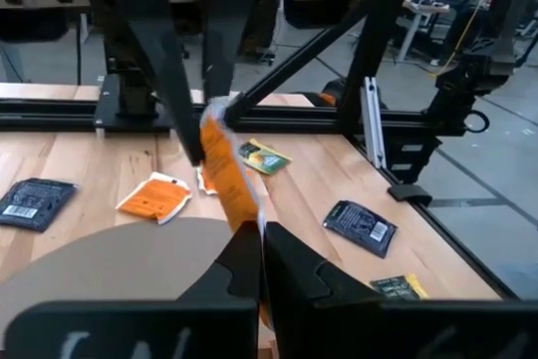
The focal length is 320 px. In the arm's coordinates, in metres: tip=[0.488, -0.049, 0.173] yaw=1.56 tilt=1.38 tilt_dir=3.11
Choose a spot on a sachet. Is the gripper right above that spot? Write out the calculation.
Sachet: pixel (228, 174)
Where the gripper would land: below the image
Offset right in the image ≈ -0.013 m
Offset up in the image ≈ 0.017 m
Image right, in the arm's axes = (cos(yaw), sin(yaw)) = (cos(1.56), sin(1.56)) = (0.011, 1.000)
Image up, in the arm's axes = (-sin(yaw), cos(yaw)) = (-1.000, 0.011)
Move = offset right × image right + offset up × image up = -0.013 × (0.011, 1.000) + 0.017 × (-1.000, 0.011) = (-0.017, -0.013) m
Goal = tip + move = (0.488, -0.049) + (-0.017, -0.013) = (0.471, -0.062) m
Distance to move = √((-0.017)² + (-0.013)²) = 0.021 m
Lined up (within 0.02 m)? 0.021 ≥ 0.02, so no
